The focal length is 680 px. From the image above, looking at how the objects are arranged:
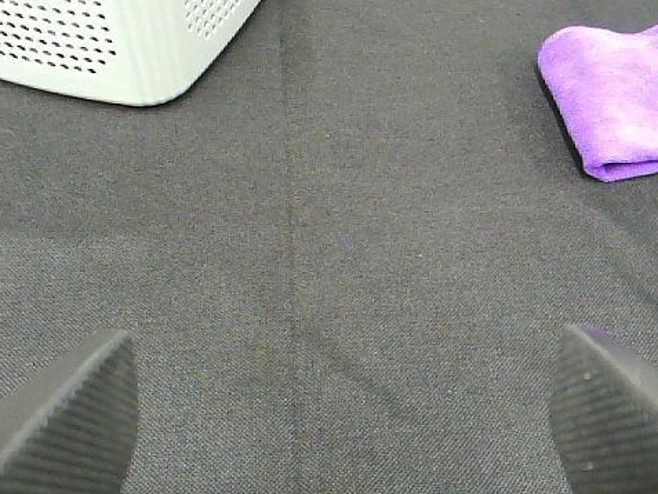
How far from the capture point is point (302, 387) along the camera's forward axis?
1.305ft

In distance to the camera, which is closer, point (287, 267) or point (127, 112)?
point (287, 267)

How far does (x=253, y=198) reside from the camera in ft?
1.582

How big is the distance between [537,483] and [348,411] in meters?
0.106

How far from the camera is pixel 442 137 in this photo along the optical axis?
522mm

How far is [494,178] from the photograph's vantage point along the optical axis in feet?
1.626

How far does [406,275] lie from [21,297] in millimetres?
241

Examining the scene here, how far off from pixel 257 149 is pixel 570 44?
0.262 m

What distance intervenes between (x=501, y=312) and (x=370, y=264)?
8.8 centimetres

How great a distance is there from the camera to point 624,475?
9.8cm

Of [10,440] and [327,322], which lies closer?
[10,440]

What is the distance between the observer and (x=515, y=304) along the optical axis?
1.416 ft

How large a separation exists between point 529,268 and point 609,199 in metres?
0.092

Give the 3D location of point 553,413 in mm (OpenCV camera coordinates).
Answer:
(40, 29, 123)

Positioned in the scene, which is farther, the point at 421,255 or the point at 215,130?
the point at 215,130

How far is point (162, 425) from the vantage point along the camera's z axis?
15.12 inches

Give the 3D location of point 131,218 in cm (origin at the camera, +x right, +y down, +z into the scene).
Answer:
(-13.5, -2.0, 47.0)

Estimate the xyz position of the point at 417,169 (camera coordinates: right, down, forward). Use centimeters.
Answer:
(6.6, -5.8, 50.1)

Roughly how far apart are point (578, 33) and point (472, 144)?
0.129m

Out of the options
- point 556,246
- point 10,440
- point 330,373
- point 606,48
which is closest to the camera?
point 10,440

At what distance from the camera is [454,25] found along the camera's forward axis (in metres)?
0.609

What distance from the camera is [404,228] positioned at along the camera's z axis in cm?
46.8

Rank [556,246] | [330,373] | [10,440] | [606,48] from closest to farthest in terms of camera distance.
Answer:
[10,440] → [330,373] → [556,246] → [606,48]
